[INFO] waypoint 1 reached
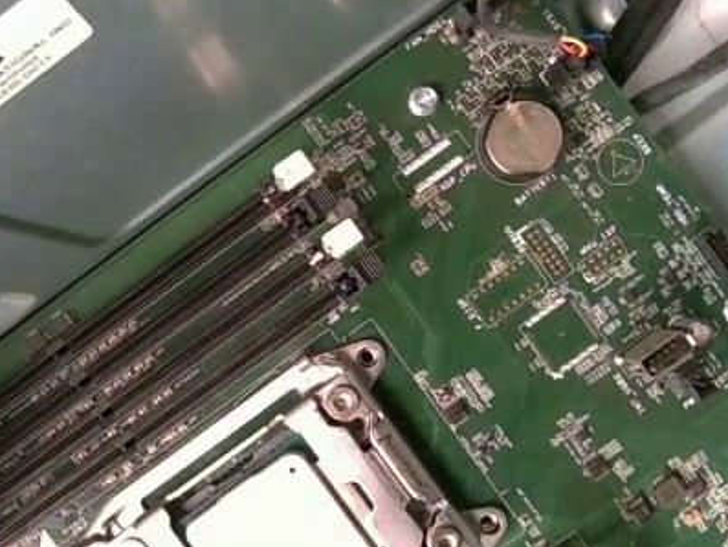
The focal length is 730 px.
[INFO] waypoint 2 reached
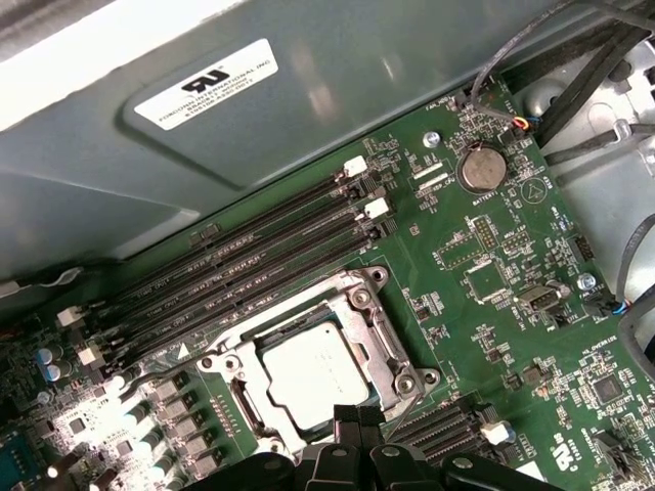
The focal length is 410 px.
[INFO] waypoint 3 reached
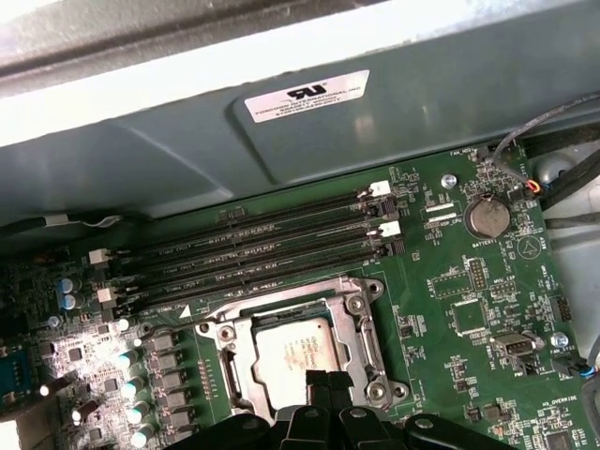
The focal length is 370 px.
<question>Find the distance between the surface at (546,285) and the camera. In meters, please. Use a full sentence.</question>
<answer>In camera coordinates, the surface at (546,285) has a depth of 0.194 m.</answer>
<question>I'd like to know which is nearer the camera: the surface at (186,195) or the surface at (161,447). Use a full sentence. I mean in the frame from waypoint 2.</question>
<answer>Of the surface at (186,195) and the surface at (161,447), the camera is closer to the surface at (186,195).</answer>
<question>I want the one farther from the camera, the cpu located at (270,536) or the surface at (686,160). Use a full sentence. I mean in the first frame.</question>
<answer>Of the cpu located at (270,536) and the surface at (686,160), the one sitting further away is the surface at (686,160).</answer>
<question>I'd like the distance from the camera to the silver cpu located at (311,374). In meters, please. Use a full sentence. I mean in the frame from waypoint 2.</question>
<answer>Looking through the camera, the silver cpu located at (311,374) is about 0.189 m away.</answer>
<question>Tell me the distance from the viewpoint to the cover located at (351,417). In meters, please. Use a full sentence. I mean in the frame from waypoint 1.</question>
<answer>The cover located at (351,417) has a depth from the camera of 0.188 m.</answer>
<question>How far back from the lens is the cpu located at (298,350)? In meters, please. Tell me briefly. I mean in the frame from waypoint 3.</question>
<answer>The depth of the cpu located at (298,350) is 0.190 m.</answer>
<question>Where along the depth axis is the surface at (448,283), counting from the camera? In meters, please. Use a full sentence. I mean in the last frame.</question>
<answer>Relative to the camera, the surface at (448,283) sits at a depth of 0.196 m.</answer>
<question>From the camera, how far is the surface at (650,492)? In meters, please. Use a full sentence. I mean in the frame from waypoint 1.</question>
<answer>Along the camera's viewing axis, the surface at (650,492) is 0.198 m out.</answer>
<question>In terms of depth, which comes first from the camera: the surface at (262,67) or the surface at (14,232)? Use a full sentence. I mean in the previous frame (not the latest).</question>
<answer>The surface at (262,67) and the surface at (14,232) differ in depth, and the closer of them is the surface at (262,67).</answer>
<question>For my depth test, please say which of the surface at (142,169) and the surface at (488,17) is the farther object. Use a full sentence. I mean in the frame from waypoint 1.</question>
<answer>In terms of distance to the camera, between the surface at (142,169) and the surface at (488,17) the larger belongs to the surface at (488,17).</answer>
